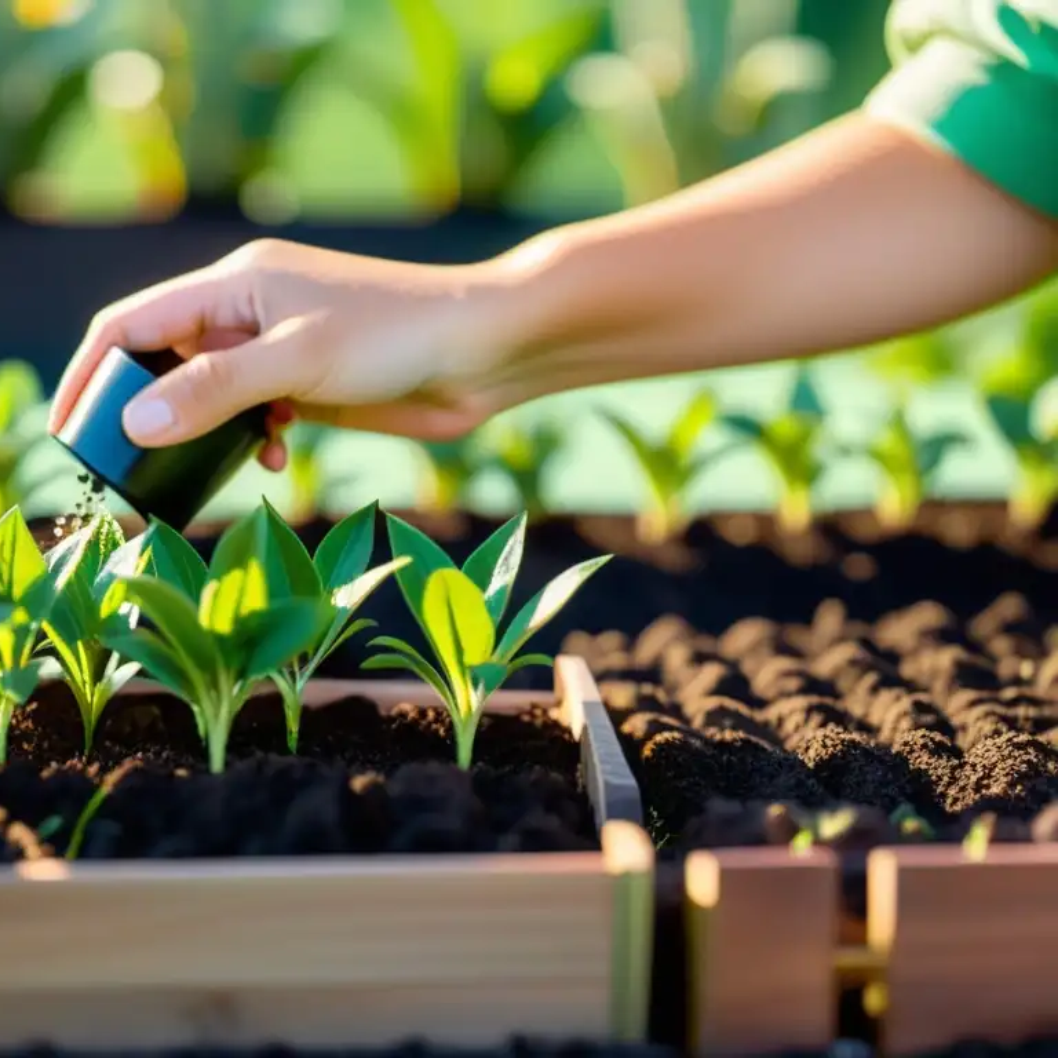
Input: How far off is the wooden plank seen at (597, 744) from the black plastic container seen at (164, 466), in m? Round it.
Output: about 0.21 m
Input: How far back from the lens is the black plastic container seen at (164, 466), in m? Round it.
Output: about 1.11 m
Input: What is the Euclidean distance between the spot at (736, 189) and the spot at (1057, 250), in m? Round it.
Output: about 0.16 m
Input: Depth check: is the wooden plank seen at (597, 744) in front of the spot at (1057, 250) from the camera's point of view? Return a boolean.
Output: true
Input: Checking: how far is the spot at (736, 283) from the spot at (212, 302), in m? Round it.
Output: about 0.23 m
